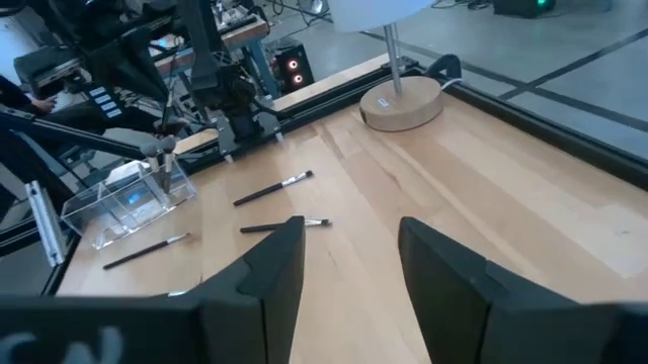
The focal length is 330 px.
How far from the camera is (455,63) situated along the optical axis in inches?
24.77

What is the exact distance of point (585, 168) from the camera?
14.70 inches

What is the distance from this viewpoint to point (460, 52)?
2.745m

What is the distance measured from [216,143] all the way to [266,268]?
2.141 feet

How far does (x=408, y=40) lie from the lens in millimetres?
3342

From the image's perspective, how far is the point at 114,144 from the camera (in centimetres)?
57.3

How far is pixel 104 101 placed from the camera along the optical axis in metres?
1.701

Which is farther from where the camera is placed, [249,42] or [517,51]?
[517,51]

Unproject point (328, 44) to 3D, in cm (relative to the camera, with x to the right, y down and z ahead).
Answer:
(6.8, -164.6, 394.0)

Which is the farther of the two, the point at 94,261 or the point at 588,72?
the point at 588,72

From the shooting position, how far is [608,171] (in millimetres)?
359

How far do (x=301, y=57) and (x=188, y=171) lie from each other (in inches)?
84.10

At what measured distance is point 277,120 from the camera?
67.2 cm

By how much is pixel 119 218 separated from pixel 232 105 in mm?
270

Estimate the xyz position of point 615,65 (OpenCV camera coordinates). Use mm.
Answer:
(1756, -697, 1946)

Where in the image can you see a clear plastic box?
(127, 200)

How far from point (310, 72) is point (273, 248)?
2711 mm
